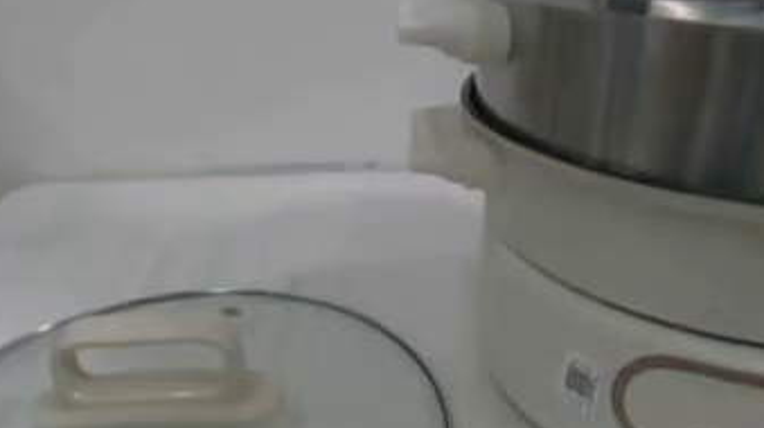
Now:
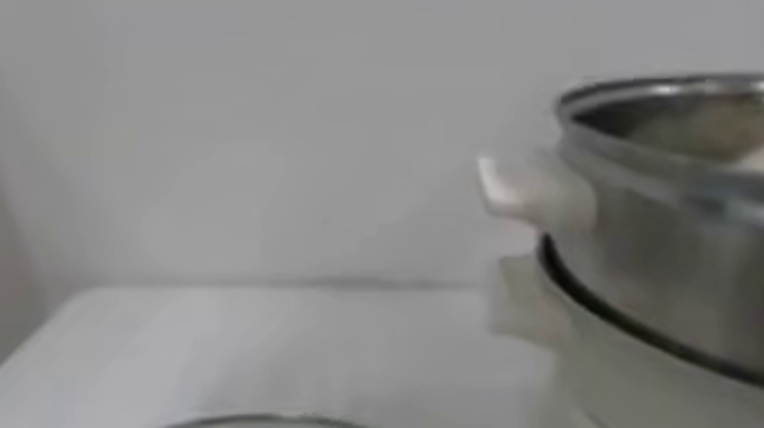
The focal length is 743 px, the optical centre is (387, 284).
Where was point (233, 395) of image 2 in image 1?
[172, 276]
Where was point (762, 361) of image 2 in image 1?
[682, 165]
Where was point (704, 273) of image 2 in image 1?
[624, 79]
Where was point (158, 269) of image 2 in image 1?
[91, 162]
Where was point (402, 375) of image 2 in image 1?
[344, 249]
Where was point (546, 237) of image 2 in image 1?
[470, 82]
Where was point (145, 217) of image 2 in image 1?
[72, 106]
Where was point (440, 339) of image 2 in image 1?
[383, 215]
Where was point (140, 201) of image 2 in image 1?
[65, 89]
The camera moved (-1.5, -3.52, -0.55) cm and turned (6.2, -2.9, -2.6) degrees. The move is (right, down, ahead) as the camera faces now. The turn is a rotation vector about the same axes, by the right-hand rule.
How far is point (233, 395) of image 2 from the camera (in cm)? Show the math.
In image 1: (172, 276)
Lens distortion: small
Without the rotation = (172, 276) rotated by (-6.2, 2.9, 2.6) degrees = (210, 347)
Disparity in y = 347 − 395 = -48 px
Pixels from centre = 347 − 284 = 63 px
Depth = (focal length × move down − pixels from centre × move ahead) / disparity = (743 × (-3.52) − 63 × (-0.55)) / (-48) = (-2615.36 − (-34.65)) / (-48) = -2580.71 / (-48) = 53.8 cm
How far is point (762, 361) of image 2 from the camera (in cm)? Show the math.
In image 1: (682, 165)
Lens distortion: small
Without the rotation = (682, 165) rotated by (-6.2, 2.9, 2.6) degrees = (726, 259)
Disparity in y = 259 − 361 = -102 px
Pixels from centre = 259 − 284 = -25 px
Depth = (focal length × move down − pixels from centre × move ahead) / disparity = (743 × (-3.52) − (-25) × (-0.55)) / (-102) = (-2615.36 − 13.75) / (-102) = -2629.11 / (-102) = 25.8 cm
